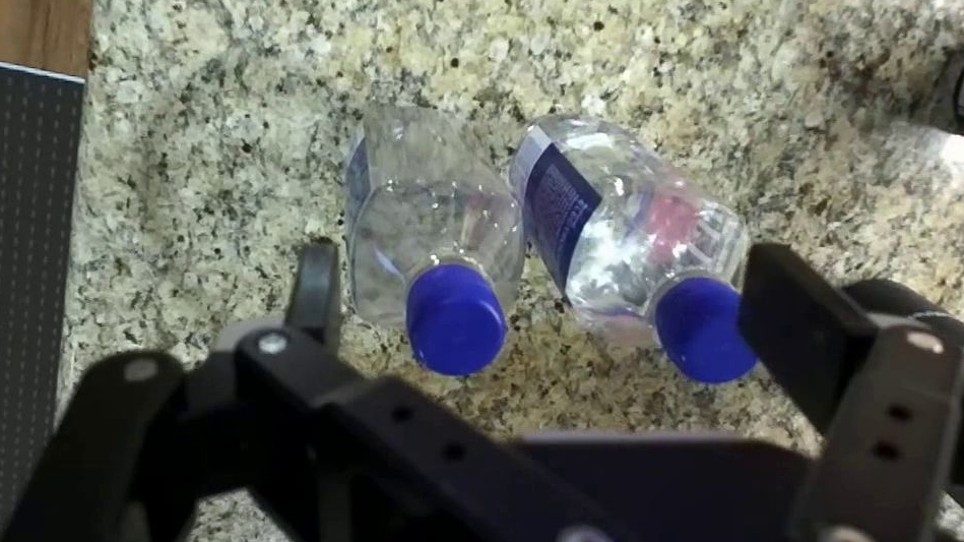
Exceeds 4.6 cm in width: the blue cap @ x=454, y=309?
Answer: Nope
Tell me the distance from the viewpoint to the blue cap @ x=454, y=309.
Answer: Maybe 22.5 cm.
